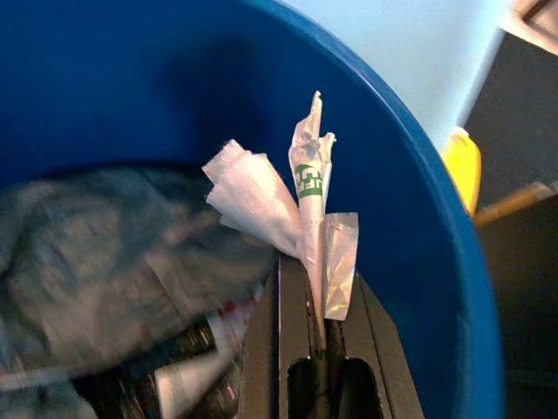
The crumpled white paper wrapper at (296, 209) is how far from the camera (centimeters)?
10.0 centimeters

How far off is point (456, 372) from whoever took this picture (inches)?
4.5 inches

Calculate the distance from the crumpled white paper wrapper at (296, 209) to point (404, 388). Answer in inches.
2.0 inches

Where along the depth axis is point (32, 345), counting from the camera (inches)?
8.3 inches

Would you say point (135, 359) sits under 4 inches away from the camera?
no

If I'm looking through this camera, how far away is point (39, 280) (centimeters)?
22.9 centimeters

